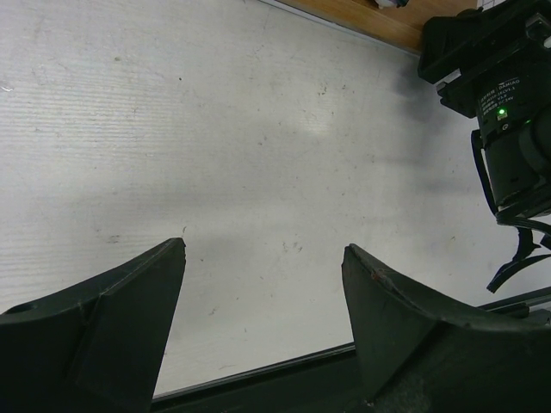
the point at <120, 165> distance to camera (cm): 25
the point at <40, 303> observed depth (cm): 8
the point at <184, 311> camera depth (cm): 28
